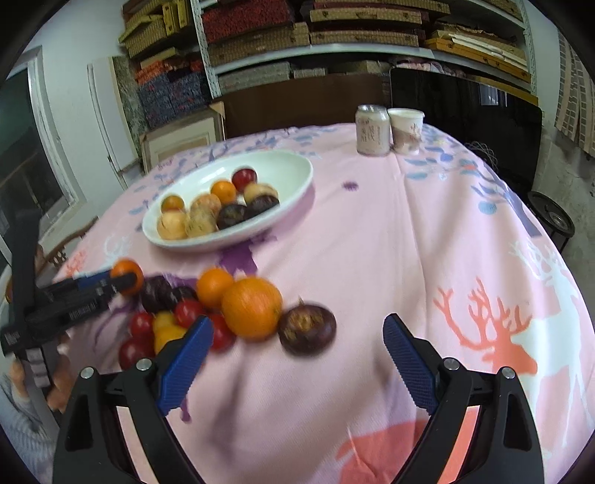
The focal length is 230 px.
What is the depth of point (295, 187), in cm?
29.9
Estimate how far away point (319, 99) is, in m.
0.93
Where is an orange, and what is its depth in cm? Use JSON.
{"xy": [253, 303], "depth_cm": 15.0}
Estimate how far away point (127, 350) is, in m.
0.13
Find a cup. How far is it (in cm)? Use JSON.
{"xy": [405, 121], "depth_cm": 32.8}
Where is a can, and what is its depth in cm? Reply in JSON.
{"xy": [372, 121], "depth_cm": 33.7}
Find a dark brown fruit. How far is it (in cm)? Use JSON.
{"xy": [306, 331], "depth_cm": 14.9}
